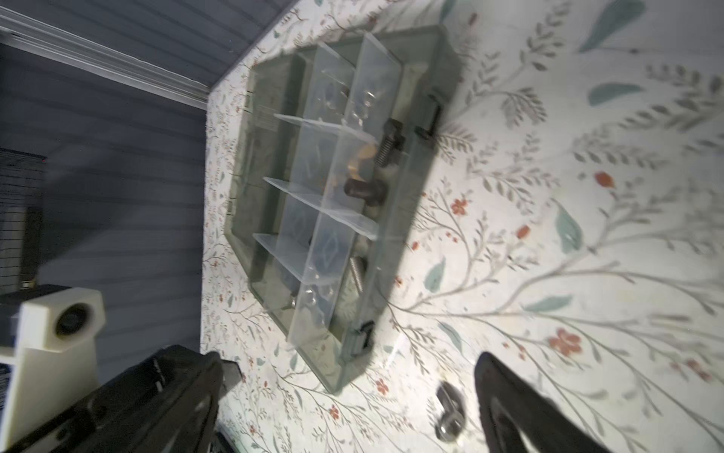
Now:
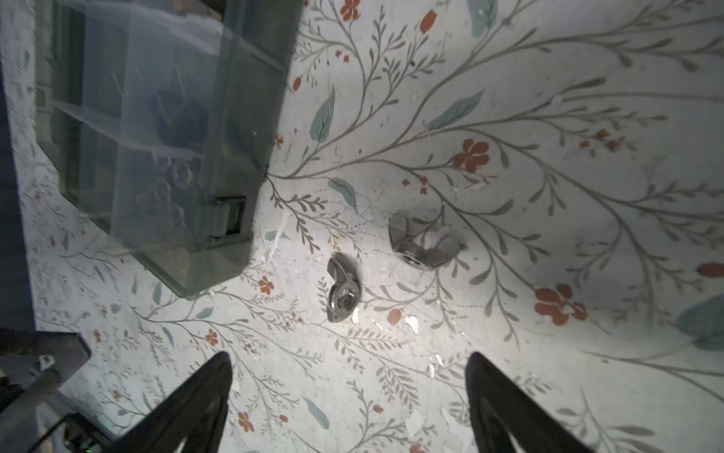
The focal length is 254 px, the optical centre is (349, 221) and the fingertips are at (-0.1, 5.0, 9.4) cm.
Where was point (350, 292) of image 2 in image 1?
[456, 422]
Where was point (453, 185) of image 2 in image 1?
[548, 360]
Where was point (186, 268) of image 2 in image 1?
[332, 371]
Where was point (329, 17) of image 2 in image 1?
[441, 208]
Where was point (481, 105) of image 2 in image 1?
[571, 305]
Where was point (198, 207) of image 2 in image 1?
[348, 335]
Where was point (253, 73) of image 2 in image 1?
[389, 248]
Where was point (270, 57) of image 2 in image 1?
[398, 235]
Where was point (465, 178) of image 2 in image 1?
[560, 359]
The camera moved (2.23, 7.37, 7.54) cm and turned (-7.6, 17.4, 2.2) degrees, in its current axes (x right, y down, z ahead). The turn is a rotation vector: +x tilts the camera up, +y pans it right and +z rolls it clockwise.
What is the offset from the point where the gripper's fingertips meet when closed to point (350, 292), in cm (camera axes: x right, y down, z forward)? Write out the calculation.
In image 1: (456, 422)
Lens distortion: small, but non-square pixels can throw off triangulation
Depth by eye ≈ 15.6 cm
Right of the camera ≈ 0.1 cm
Down from the camera ≈ 4.1 cm
From the fingertips = (right, down, depth) - fingertips = (0.1, 4.1, 15.6) - (-0.1, 5.0, 9.4) = (0.2, -0.9, 6.2) cm
Between the fingers? no
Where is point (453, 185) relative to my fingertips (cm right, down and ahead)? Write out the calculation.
In image 1: (548, 360)
Lens distortion: small, but non-square pixels can throw off triangulation
Depth by eye ≈ 13.2 cm
Right of the camera = (x - centre x) * depth / focal length = (453 - 349) * 13.2 / 254 = 5.4 cm
Down from the camera = (y - centre y) * depth / focal length = (185 - 221) * 13.2 / 254 = -1.9 cm
From the fingertips = (right, down, depth) - fingertips = (5.4, -1.9, 13.2) - (-0.1, 5.0, 9.4) = (5.5, -6.9, 3.8) cm
Between the fingers? no
